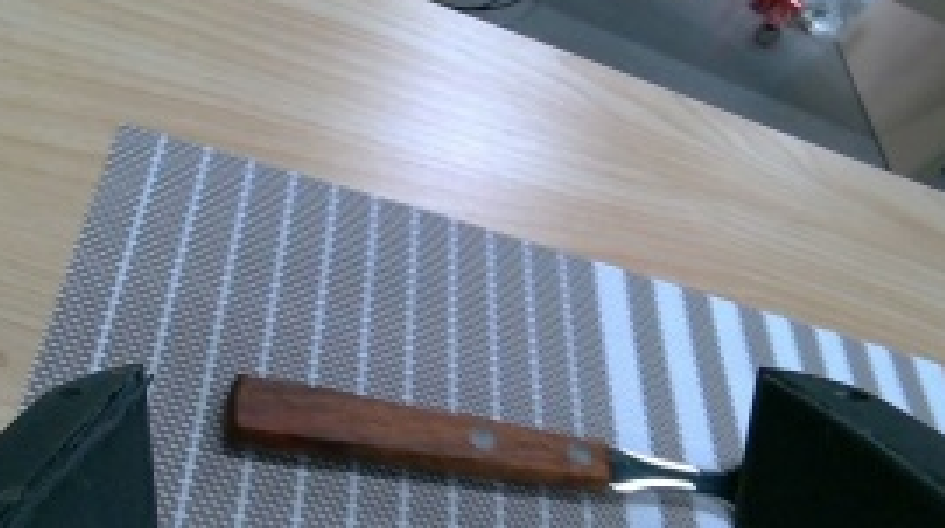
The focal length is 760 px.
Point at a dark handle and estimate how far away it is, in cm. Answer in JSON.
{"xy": [285, 414], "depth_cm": 17.2}
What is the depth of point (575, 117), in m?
0.290
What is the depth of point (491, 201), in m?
0.249
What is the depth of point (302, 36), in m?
0.261
